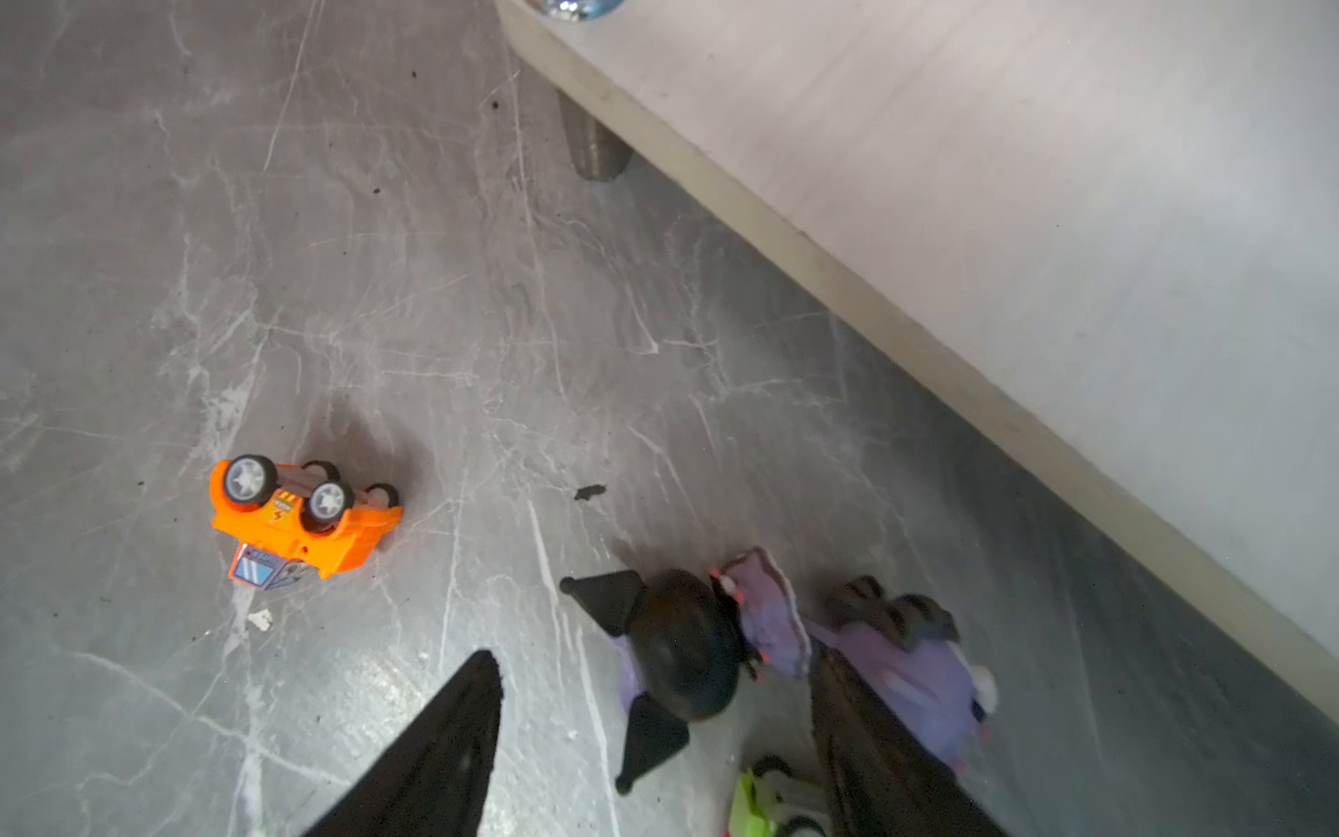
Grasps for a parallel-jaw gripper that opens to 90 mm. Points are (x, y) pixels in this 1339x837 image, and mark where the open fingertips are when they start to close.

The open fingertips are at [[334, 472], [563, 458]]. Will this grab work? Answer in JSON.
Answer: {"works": false, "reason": "finger_hits_object"}

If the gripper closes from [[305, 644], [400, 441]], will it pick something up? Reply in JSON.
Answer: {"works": true}

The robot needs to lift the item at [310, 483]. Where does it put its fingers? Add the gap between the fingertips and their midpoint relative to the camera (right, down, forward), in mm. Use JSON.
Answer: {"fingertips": [[280, 624], [358, 440]], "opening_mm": 56, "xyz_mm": [-106, 37, 150]}

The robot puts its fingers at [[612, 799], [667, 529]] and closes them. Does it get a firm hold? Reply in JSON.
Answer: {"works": true}

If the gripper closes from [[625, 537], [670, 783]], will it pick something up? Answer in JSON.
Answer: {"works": true}

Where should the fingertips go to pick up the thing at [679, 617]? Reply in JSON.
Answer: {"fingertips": [[583, 670], [810, 574]]}

